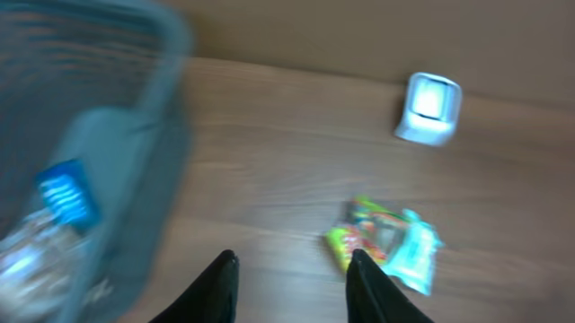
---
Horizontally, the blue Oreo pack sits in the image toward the left.
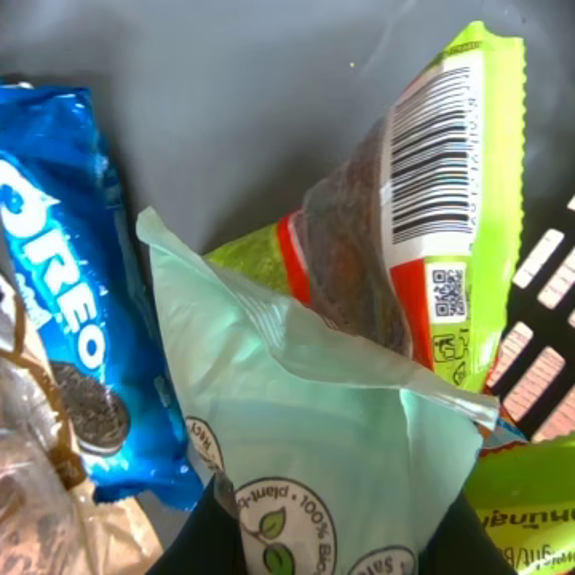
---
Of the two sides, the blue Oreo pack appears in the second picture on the left.
